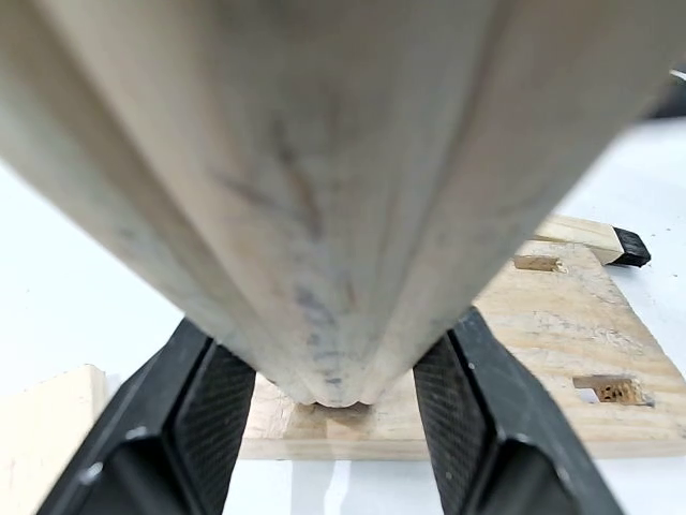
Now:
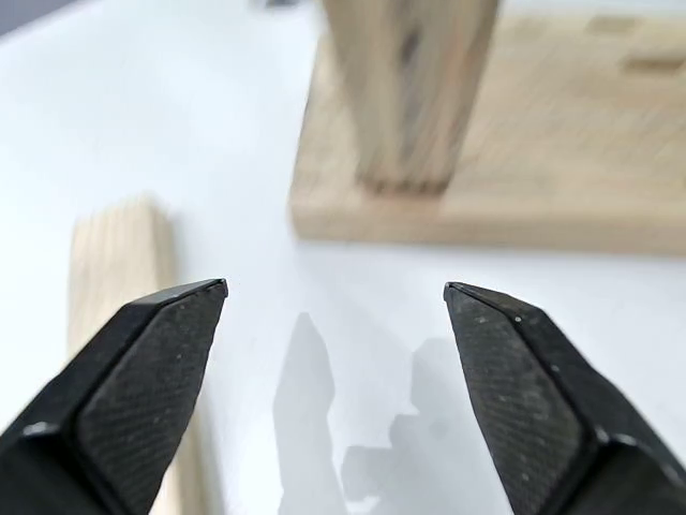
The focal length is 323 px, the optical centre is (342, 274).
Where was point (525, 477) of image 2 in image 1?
on the gripper
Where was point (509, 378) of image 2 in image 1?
on the gripper
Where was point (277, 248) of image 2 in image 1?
hidden
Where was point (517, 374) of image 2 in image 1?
on the gripper
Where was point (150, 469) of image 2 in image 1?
on the gripper
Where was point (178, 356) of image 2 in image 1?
on the gripper
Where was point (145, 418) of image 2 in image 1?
on the gripper
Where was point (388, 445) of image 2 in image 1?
out of view
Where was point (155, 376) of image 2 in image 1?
on the gripper
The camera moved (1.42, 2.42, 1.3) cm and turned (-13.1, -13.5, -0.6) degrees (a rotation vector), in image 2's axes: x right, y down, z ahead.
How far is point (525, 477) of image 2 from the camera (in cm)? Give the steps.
In image 1: it moves with the camera, so can't triangulate
Depth by eye ≈ 6.0 cm
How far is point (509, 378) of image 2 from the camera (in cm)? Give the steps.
In image 1: it moves with the camera, so can't triangulate
Depth by eye ≈ 6.5 cm
